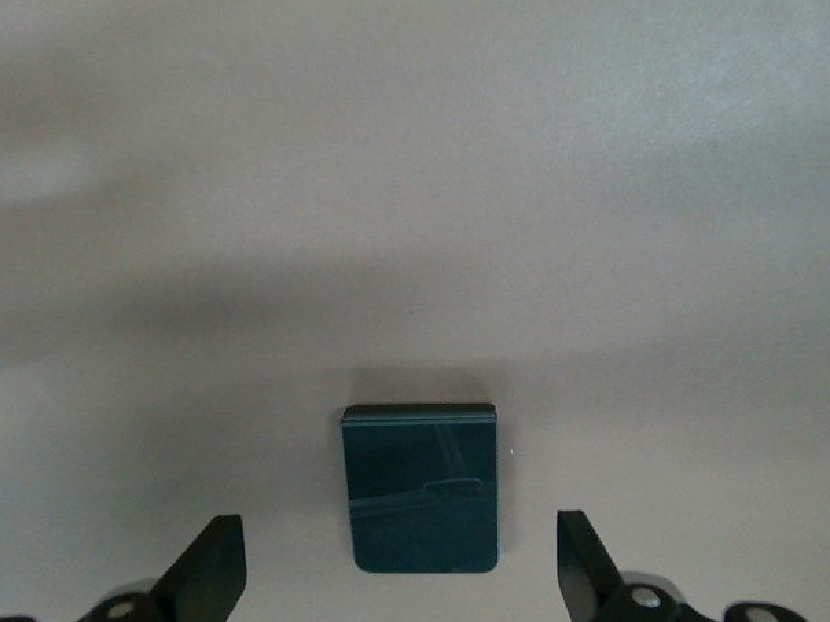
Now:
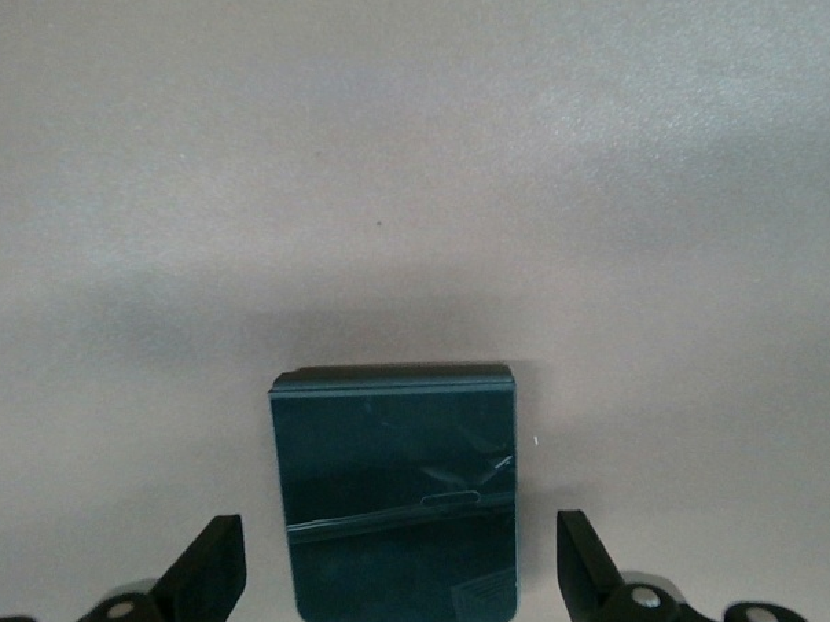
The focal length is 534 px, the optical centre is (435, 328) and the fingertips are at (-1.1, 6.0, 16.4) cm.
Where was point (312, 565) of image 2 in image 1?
[365, 530]
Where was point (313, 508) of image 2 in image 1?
[367, 493]
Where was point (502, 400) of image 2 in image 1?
[488, 429]
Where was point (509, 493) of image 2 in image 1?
[492, 486]
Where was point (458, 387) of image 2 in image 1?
[459, 420]
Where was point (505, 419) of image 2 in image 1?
[489, 440]
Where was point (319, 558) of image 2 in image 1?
[370, 526]
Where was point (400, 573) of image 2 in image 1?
[422, 536]
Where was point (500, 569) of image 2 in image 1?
[486, 535]
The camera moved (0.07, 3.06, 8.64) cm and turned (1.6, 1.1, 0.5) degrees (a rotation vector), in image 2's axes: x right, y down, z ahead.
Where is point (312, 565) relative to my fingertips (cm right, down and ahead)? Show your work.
Same point in image 1: (365, 530)
Lens distortion: small
With the camera's turn undone = (365, 530) rotated by (-1.6, -1.1, -0.5) degrees = (356, 548)
Disparity in x = 356 − 312 = 44 px
Pixels from centre = 356 − 435 = -79 px
Depth = (focal length × move right − pixels from centre × move ahead) ÷ disparity = (534 × 0.07 − (-79) × 8.64) ÷ 44 = (37.38 − (-682.56)) ÷ 44 = 719.94 ÷ 44 = 16.4 cm
Right of the camera = (x − centre x) × depth ÷ focal length = (312 − 435) × 16.4 ÷ 534 = -3.8 cm
Down from the camera = (y − centre y) × depth ÷ focal length = (565 − 328) × 16.4 ÷ 534 = 7.3 cm
From the fingertips = (right, down, depth) − fingertips = (-3.8, 7.3, 16.4) − (-1.1, 6.0, 16.4) = (-2.7, 1.3, 0.0) cm
Would closing now pinch that exact spot? maybe
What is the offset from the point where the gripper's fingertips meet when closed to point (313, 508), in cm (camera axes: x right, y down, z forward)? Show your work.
Same point in image 1: (367, 493)
Lens distortion: small
With the camera's turn undone = (367, 493) rotated by (-1.6, -1.1, -0.5) degrees = (357, 511)
Disparity in x = 357 − 313 = 44 px
Pixels from centre = 357 − 435 = -78 px
Depth = (focal length × move right − pixels from centre × move ahead) ÷ disparity = (534 × 0.07 − (-78) × 8.64) ÷ 44 = (37.38 − (-673.92)) ÷ 44 = 711.3 ÷ 44 = 16.2 cm
Right of the camera = (x − centre x) × depth ÷ focal length = (313 − 435) × 16.2 ÷ 534 = -3.7 cm
Down from the camera = (y − centre y) × depth ÷ focal length = (508 − 328) × 16.2 ÷ 534 = 5.5 cm
From the fingertips = (right, down, depth) − fingertips = (-3.7, 5.5, 16.2) − (-1.1, 6.0, 16.4) = (-2.6, -0.5, -0.2) cm
Would closing now pinch that exact spot? maybe
